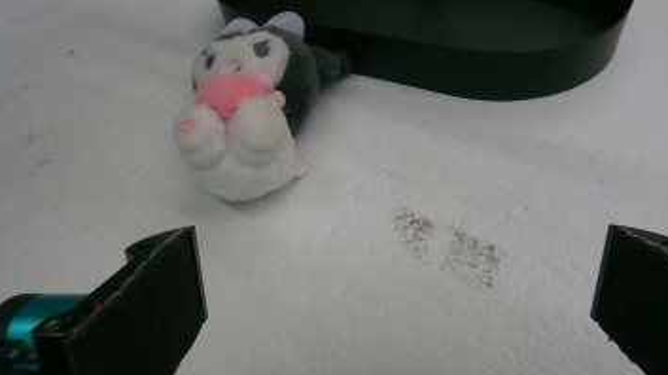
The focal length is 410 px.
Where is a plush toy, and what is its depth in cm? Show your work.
Pixel: (260, 72)
Endpoints: (193, 78), (301, 124)
Apparent span = √((301 - 193)² + (124 - 78)²) = 117 px
Actual span ≈ 5.7 cm
Distance from the camera = focal length · actual span / apparent span = 410 · 5.7 / 117 = 20.0 cm
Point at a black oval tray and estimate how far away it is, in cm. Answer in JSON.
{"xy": [523, 53], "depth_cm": 21.1}
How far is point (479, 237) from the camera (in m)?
0.176
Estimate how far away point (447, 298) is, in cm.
16.0
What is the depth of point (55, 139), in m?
0.258
